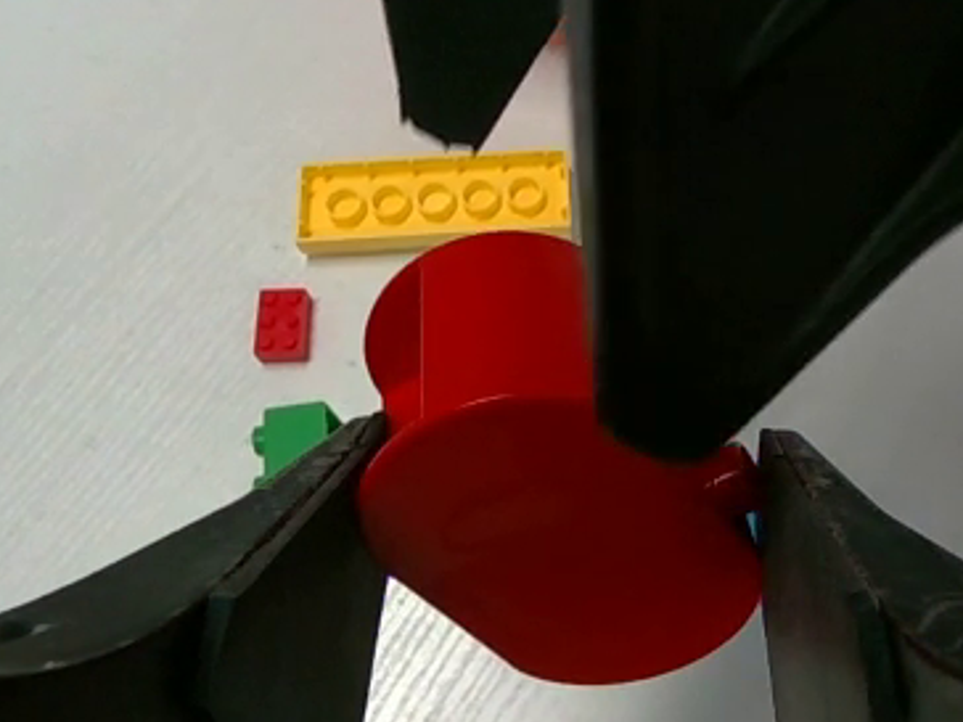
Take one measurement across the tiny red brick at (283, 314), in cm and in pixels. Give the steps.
Actual size ≈ 2.5 cm
Opposite edges: (283, 289), (283, 361)
Size in pixels = 361 − 289 = 72 px
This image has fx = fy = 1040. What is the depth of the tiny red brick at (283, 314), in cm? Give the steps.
Depth = focal length × actual size ÷ size in pixels = 1040 × 2.5 ÷ 72 = 36.1 cm
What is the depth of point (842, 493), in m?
0.11
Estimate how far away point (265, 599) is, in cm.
9.1
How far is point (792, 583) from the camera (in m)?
0.12
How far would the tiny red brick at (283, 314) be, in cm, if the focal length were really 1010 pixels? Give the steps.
Depth = focal length × actual size ÷ size in pixels = 1010 × 2.5 ÷ 72 = 35.1 cm
